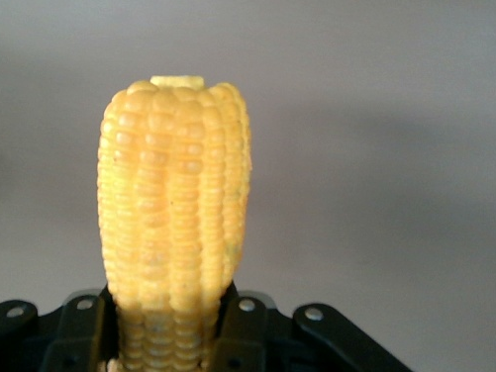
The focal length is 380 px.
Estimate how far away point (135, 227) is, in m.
0.11
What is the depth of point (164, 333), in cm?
11.6
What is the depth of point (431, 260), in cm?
39.9
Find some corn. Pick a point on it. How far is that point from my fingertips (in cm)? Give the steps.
Where the fingertips would meet: at (178, 275), depth ≈ 16.4 cm
Corn: at (173, 153), depth ≈ 10.7 cm
Forward = object depth - fingertip depth = 10.7 - 16.4 = -5.7 cm
Right of the fingertips ≈ 0.3 cm
Down from the fingertips ≈ -5.5 cm
Distance = sqrt(forward^2 + right^2 + down^2) = sqrt((-5.7)^2 + 0.3^2 + (-5.5)^2) = 7.9 cm
